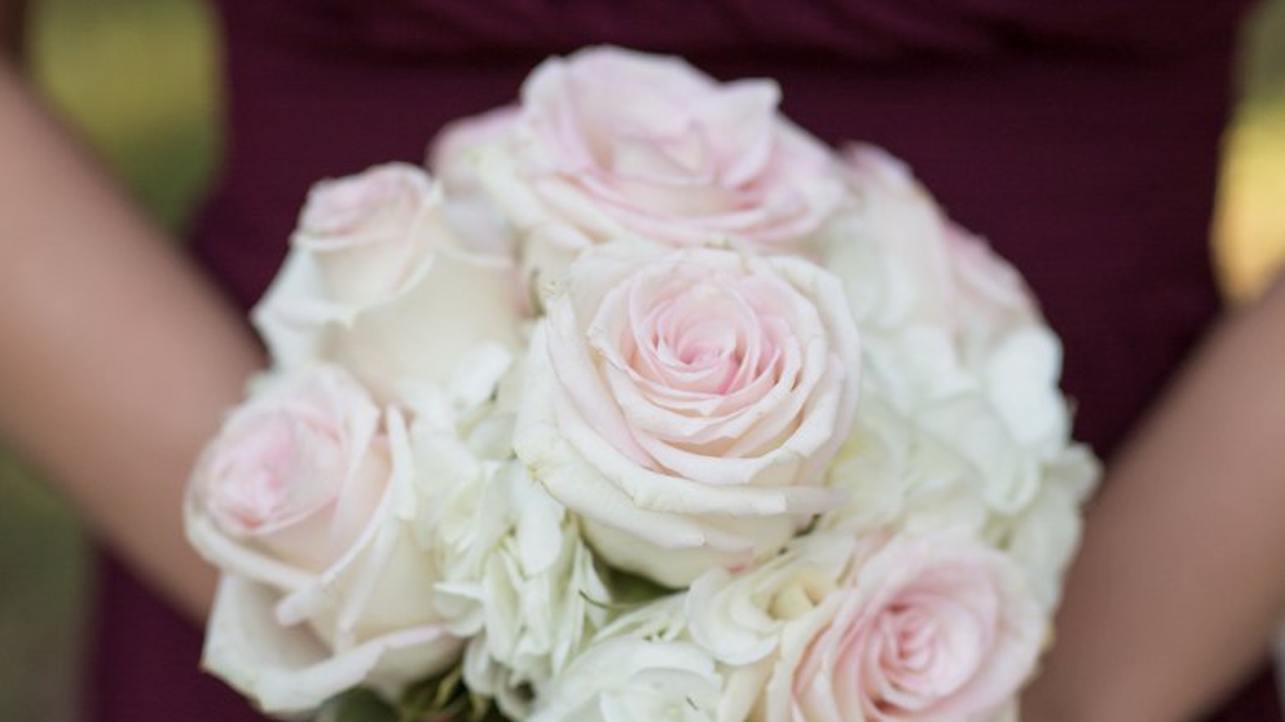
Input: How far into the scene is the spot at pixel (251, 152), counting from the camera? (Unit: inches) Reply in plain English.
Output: Roughly 42.1 inches.
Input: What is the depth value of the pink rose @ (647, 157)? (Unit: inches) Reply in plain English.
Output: About 32.5 inches from the camera.
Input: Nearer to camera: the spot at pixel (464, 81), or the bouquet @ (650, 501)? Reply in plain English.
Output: It looks like the bouquet @ (650, 501) is nearer.
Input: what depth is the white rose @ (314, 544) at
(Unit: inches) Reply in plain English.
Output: It's 32.1 inches away.
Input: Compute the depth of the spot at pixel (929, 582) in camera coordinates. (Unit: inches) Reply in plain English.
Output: It's 31.5 inches away.
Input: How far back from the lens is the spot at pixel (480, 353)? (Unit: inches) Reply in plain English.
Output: Roughly 32.3 inches from the viewpoint.
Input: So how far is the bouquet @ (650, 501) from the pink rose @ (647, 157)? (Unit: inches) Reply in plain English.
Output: About 4.1 inches.
